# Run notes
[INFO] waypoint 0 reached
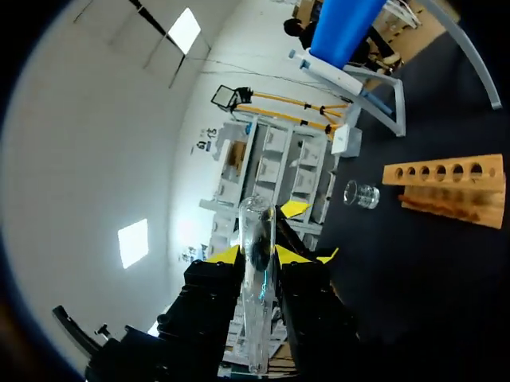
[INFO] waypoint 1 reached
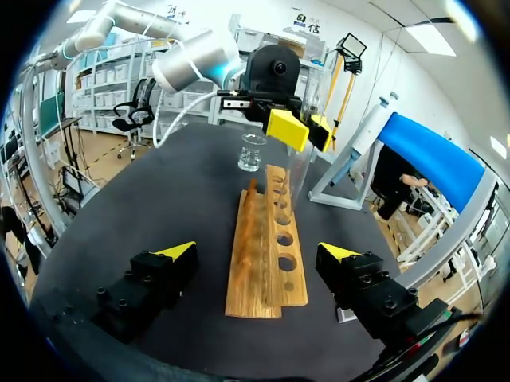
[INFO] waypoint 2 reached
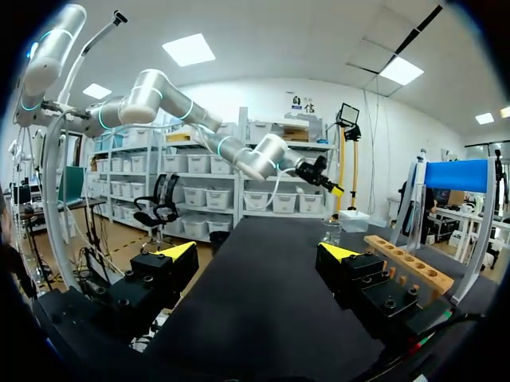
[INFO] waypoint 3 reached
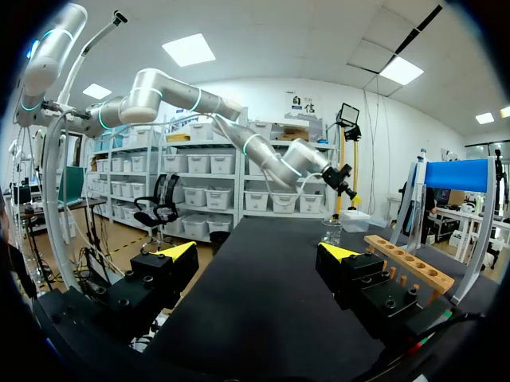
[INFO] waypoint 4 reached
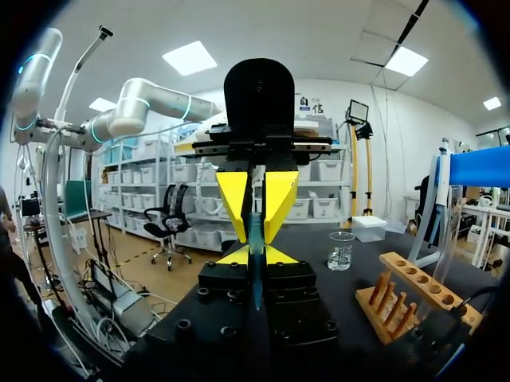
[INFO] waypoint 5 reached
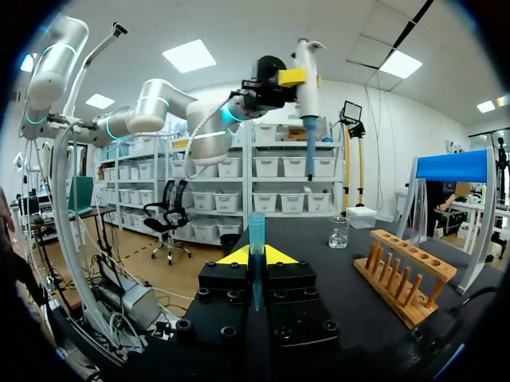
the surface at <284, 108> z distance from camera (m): 2.38
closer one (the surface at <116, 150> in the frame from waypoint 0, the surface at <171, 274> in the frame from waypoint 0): surface at <116, 150> in the frame from waypoint 0
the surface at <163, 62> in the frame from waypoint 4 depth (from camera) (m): 1.62
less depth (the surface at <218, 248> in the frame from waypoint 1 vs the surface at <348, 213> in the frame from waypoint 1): surface at <218, 248> in the frame from waypoint 1
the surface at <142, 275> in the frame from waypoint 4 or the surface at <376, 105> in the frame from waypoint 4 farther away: surface at <376, 105> in the frame from waypoint 4
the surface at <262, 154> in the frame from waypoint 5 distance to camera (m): 2.39
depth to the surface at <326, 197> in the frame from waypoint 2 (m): 2.29
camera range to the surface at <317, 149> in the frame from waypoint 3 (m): 2.06
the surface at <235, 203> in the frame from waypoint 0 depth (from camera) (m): 1.95
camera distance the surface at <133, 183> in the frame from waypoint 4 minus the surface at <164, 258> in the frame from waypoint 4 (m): 0.55
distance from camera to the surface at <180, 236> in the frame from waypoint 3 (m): 2.05
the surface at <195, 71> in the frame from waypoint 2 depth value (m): 2.15
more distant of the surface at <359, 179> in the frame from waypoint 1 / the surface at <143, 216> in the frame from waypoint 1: surface at <359, 179> in the frame from waypoint 1
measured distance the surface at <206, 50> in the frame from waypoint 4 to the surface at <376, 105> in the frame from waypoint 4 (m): 2.68
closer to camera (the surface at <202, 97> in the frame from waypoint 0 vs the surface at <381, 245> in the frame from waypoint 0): surface at <381, 245> in the frame from waypoint 0
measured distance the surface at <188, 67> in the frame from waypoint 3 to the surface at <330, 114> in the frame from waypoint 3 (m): 2.38
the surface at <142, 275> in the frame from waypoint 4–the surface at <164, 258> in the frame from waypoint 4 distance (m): 0.48
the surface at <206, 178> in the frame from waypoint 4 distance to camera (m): 2.02
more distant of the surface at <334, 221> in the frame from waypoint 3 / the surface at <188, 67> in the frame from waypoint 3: surface at <188, 67> in the frame from waypoint 3
